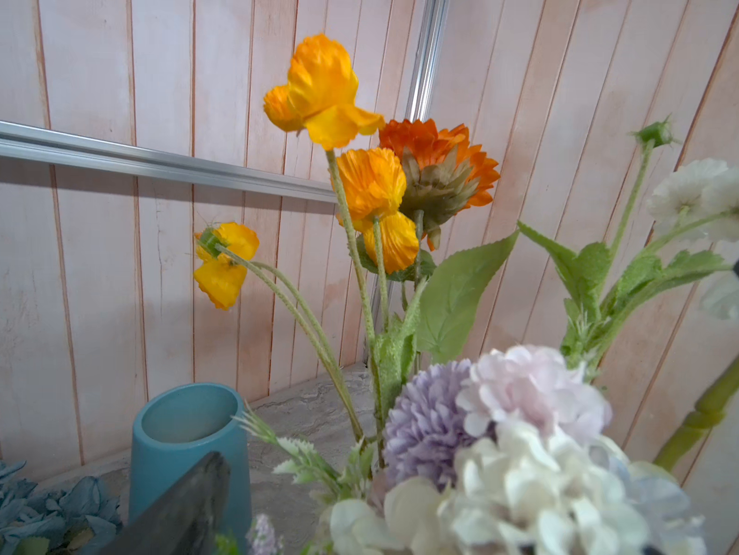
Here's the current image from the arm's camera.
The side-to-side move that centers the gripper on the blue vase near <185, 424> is 6.0 inches to the left.
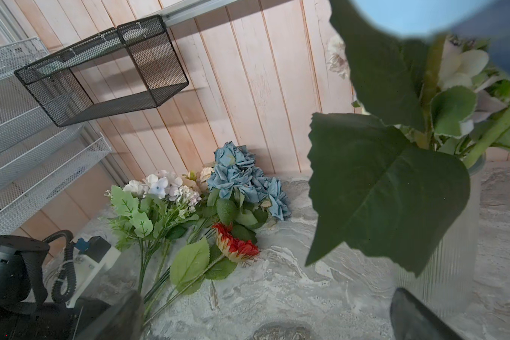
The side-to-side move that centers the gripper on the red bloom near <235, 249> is 1.7 inches to the left.
